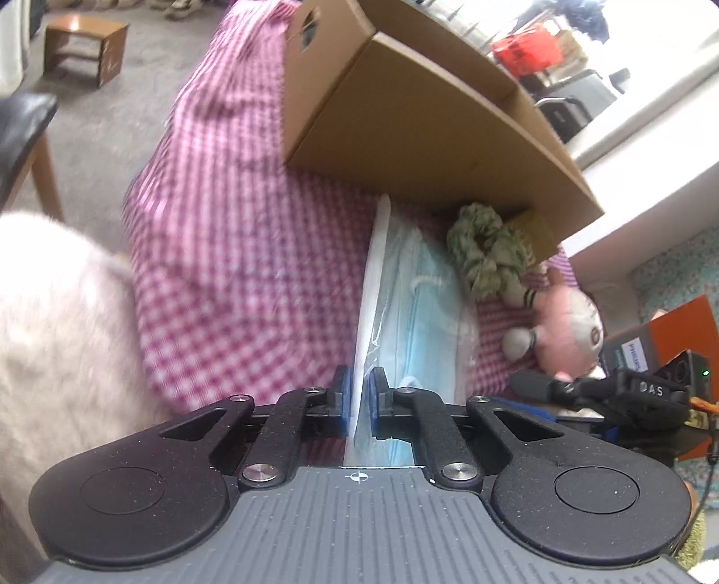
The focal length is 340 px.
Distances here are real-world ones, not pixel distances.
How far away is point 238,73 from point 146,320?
22.2 cm

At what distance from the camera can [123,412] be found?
0.119 metres

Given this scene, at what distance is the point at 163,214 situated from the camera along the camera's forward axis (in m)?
0.153

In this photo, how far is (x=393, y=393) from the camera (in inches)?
4.09

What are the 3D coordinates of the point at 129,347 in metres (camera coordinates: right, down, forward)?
(-0.119, 0.026, 0.142)

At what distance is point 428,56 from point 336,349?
429mm

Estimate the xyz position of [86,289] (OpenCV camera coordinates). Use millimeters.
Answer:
(-146, -4, 135)

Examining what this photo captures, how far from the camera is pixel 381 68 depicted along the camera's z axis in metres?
0.153

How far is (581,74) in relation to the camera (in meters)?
1.185

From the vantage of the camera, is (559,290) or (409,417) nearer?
(409,417)

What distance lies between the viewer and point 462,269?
26.6 centimetres

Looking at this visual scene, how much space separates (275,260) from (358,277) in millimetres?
58

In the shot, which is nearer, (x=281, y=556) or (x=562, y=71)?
(x=281, y=556)

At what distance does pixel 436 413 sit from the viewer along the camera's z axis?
0.275 ft

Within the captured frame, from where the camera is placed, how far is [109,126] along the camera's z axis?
596 mm

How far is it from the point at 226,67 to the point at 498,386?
342mm

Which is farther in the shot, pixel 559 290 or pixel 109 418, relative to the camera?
pixel 559 290
